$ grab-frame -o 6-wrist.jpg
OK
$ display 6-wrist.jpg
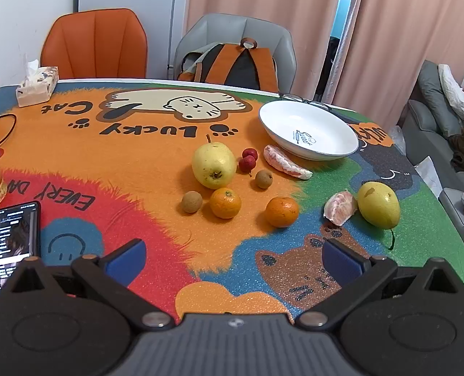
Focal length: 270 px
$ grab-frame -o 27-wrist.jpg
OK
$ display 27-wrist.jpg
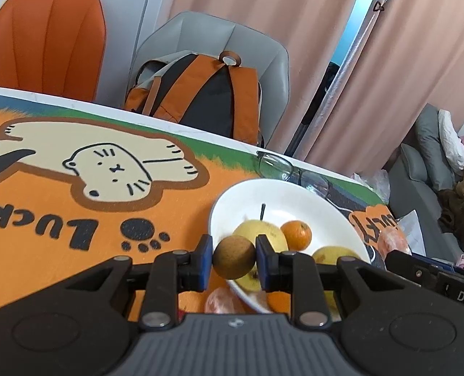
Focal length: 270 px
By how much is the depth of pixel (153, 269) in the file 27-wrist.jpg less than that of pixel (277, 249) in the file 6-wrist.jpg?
23.2 cm
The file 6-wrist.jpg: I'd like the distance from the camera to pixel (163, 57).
114.4 cm
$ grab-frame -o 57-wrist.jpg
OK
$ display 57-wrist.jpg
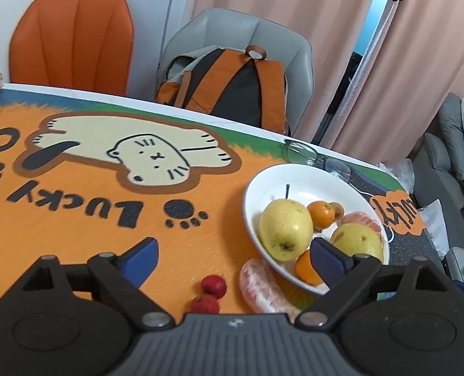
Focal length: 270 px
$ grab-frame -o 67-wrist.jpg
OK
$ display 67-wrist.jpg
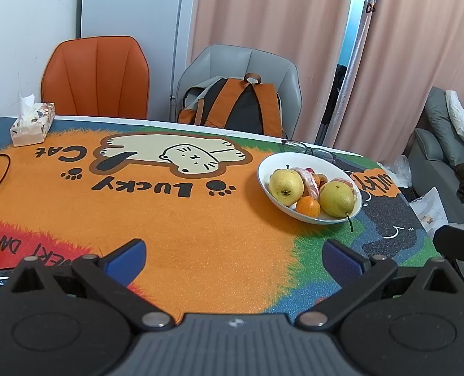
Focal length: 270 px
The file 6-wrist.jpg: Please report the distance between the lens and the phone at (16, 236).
24.3 cm
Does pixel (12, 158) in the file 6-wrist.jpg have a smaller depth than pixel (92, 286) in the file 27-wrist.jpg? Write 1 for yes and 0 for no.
0
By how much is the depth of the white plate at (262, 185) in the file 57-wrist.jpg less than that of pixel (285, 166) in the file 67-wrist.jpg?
19.6 cm
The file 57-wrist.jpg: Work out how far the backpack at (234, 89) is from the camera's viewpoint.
68.3 cm
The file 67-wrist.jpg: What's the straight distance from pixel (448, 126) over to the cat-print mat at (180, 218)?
224.7 cm
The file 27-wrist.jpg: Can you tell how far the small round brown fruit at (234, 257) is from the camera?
13.4 cm
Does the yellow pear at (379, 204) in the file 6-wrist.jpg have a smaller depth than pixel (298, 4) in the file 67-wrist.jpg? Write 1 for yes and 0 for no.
1
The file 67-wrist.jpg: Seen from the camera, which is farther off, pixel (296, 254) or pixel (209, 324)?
pixel (296, 254)
